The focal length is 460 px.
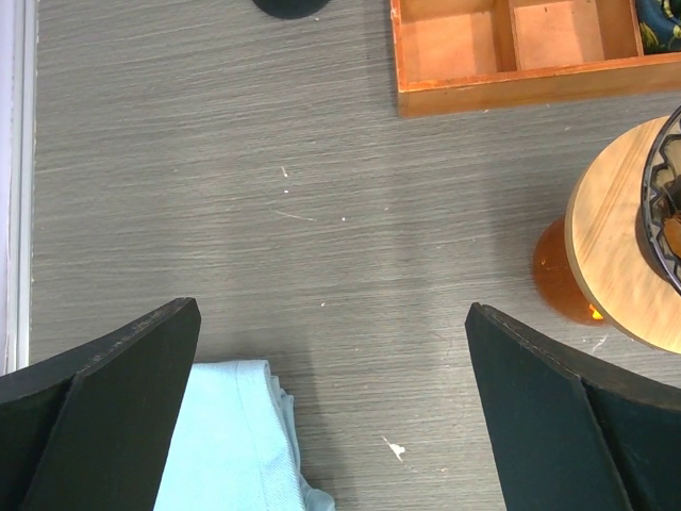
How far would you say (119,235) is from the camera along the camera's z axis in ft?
1.348

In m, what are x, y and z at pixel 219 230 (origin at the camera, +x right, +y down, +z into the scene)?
(-0.105, -0.022, 0.399)

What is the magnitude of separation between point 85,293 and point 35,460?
0.385m

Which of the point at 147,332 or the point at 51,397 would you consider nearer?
the point at 51,397

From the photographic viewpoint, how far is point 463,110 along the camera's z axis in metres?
0.383

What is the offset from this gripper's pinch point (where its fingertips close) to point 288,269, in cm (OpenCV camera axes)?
(-4.0, -0.7, 23.8)

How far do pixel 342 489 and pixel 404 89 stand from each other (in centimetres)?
31.2

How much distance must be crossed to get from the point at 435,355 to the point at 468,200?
0.417ft

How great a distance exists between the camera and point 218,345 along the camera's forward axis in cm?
38.6

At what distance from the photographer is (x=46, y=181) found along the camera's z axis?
42.9 cm

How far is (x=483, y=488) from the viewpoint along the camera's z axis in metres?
0.346

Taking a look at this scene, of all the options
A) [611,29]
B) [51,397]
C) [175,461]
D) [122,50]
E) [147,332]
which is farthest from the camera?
[122,50]

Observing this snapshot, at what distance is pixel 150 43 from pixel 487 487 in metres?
0.485

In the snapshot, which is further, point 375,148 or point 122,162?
point 122,162

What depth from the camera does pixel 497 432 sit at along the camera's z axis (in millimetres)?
121

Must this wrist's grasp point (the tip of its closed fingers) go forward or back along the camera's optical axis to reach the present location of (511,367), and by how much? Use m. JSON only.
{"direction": "back", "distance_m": 0.038}

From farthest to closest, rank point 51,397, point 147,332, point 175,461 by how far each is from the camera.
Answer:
point 175,461, point 147,332, point 51,397

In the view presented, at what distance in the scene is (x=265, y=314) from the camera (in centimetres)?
38.4

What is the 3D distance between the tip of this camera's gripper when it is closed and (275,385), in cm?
20.1

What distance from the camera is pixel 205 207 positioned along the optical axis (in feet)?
1.326

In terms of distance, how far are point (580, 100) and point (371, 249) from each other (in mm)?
209

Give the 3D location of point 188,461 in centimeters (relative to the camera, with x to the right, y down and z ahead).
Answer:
(-10.6, 14.3, 31.7)

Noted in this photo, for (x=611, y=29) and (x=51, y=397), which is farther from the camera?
(x=611, y=29)

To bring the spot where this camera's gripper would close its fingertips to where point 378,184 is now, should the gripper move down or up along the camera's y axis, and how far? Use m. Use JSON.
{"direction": "up", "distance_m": 0.078}

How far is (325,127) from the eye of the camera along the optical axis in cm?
40.0

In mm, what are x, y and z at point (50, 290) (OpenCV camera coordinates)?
(-264, 31, 413)
